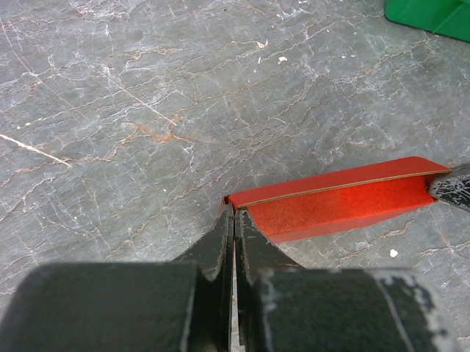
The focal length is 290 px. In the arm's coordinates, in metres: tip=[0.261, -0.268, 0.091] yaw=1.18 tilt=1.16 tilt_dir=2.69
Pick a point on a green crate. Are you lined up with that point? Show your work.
Green crate: at (446, 17)
Spot straight below the gripper: (221, 230)
Gap right in the image: about 0.219 m
Gap up in the image: about 0.206 m
Image right, in the arm's axes = (cos(yaw), sin(yaw)) = (cos(1.18), sin(1.18)) = (0.381, 0.925)
Image up, in the arm's axes = (-sin(yaw), cos(yaw)) = (-0.925, 0.381)
Move = gap right * image right + gap up * image up = 0.219 * (0.381, 0.925) + 0.206 * (-0.925, 0.381) = (-0.107, 0.281) m
Goal = tip + move = (0.261, -0.268) + (-0.107, 0.281) = (0.154, 0.013) m
Distance to move = sqrt((-0.107)^2 + 0.281^2) = 0.301 m
Lined up (within 0.02 m)? 0.301 >= 0.02, so no
